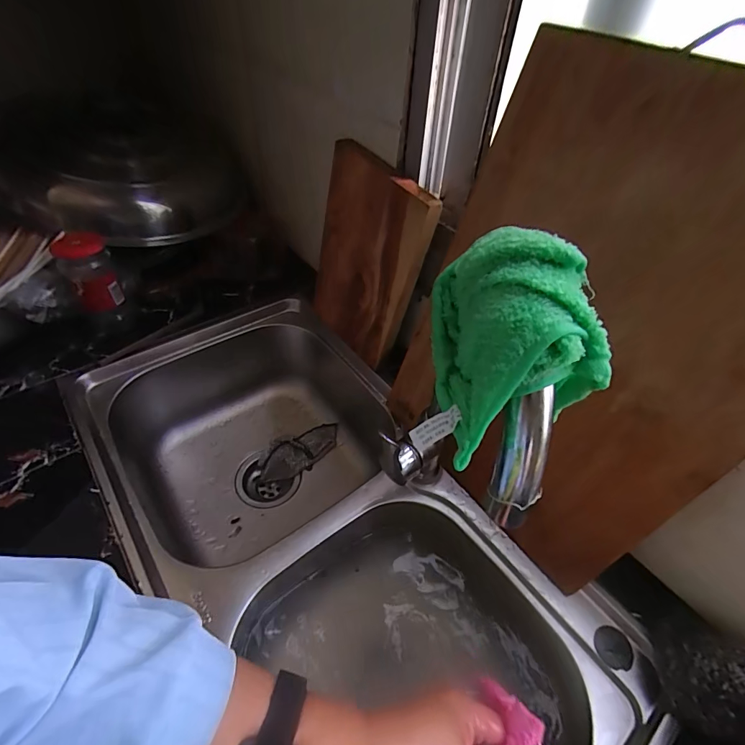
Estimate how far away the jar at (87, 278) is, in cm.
58.1
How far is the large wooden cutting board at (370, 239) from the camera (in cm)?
59.8
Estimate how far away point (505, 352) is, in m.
0.182
